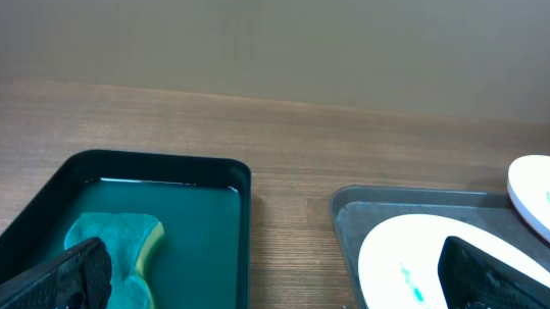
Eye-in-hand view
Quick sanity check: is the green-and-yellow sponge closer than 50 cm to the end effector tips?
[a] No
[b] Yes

b

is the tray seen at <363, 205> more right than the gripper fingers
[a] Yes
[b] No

a

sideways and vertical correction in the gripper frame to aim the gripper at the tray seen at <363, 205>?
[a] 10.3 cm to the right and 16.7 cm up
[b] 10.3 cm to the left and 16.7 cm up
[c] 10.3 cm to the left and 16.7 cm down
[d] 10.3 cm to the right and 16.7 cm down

d

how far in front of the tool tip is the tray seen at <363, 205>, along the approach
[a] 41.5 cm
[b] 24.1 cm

b

